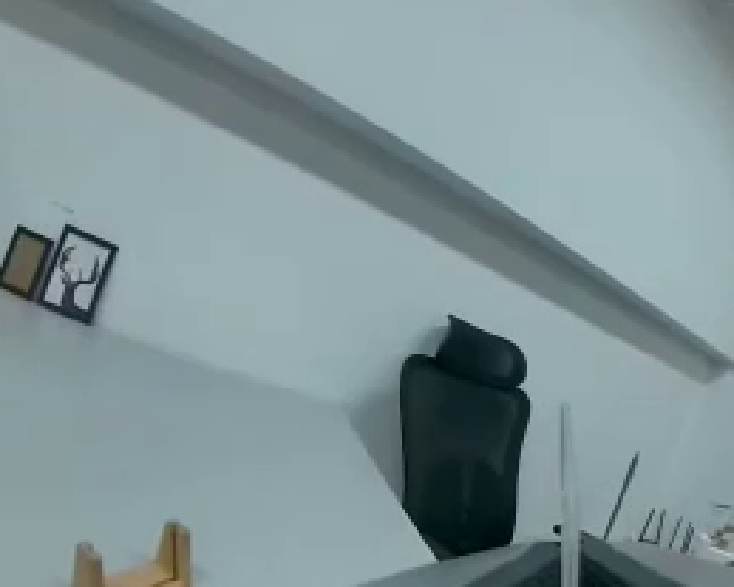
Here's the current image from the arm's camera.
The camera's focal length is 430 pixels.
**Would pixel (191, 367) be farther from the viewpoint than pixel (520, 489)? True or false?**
False

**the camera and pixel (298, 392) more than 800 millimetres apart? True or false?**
True

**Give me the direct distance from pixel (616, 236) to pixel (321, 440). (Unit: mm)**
1070 millimetres

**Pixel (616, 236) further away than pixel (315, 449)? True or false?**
True

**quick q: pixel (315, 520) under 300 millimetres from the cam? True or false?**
False

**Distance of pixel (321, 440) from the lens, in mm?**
891 millimetres

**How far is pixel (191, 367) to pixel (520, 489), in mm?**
1094 millimetres

